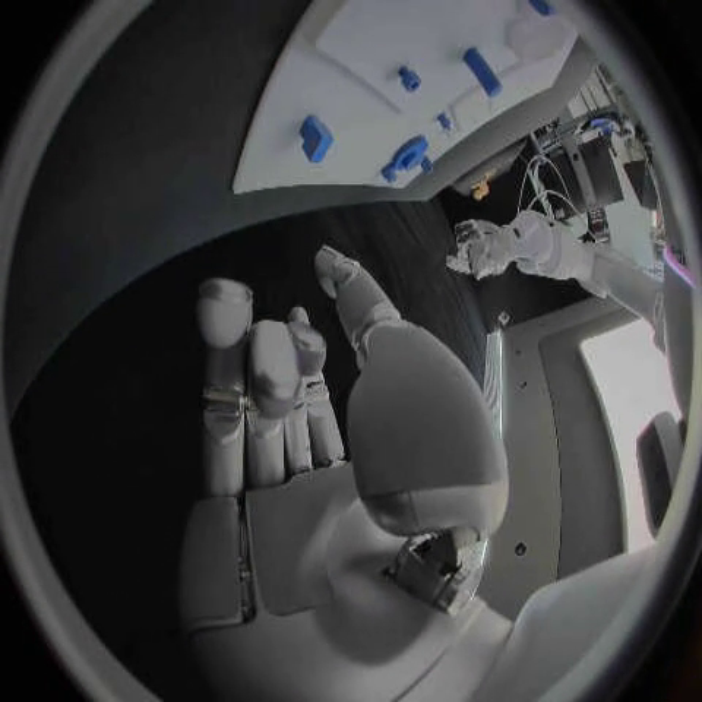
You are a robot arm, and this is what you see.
Q1. Which is nearer in depth, the spot at pixel (489, 287) or the spot at pixel (230, 177)?
A1. Of the spot at pixel (230, 177) and the spot at pixel (489, 287), the one nearer the lens is the spot at pixel (230, 177).

Q2. Q: distance between the spot at pixel (489, 287) and the spot at pixel (440, 307)?
A2. In the real scene, the spot at pixel (489, 287) and the spot at pixel (440, 307) are separated by 1591 mm, point to point.

Q3. Taking the spot at pixel (300, 163) as the reference, how far behind it is the spot at pixel (448, 321) in depth?
A3. With the spot at pixel (300, 163) set to zero depth, the spot at pixel (448, 321) sits at 1316 mm.

Q4. Distance of the spot at pixel (278, 471) from the lens?
A4. The range from the camera to the spot at pixel (278, 471) is 84 mm.

Q5. which is nearer, the spot at pixel (271, 208) or the spot at pixel (440, 307)
A5. Checking the spot at pixel (271, 208) against the spot at pixel (440, 307), the one with less depth is the spot at pixel (271, 208).

Q6. Can you estimate how far the spot at pixel (300, 163) is from the spot at pixel (448, 321)?
A6. The real-world distance between the spot at pixel (448, 321) and the spot at pixel (300, 163) is approximately 1583 mm.

Q7. Find the real distance, not the image one, between the spot at pixel (271, 208) and the spot at pixel (230, 177).
A7. In the real scene, the spot at pixel (271, 208) and the spot at pixel (230, 177) are separated by 80 mm, point to point.

